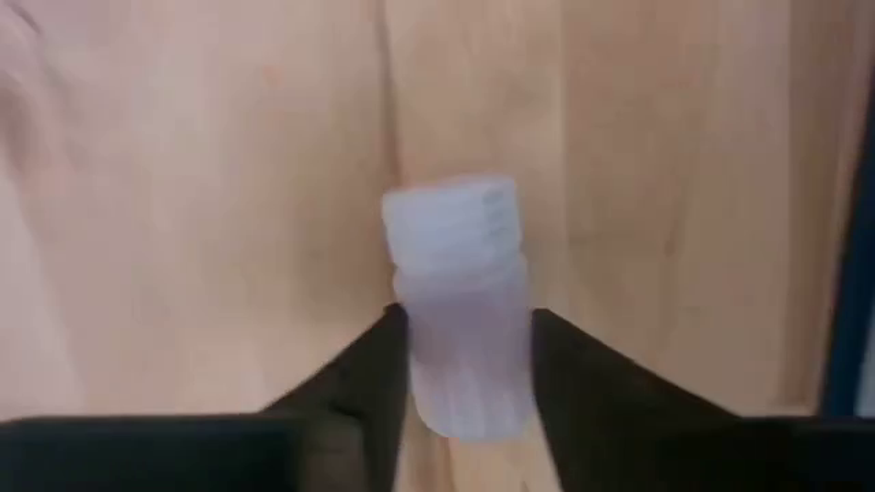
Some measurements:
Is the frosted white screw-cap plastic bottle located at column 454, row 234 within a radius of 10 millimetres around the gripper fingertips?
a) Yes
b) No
b) No
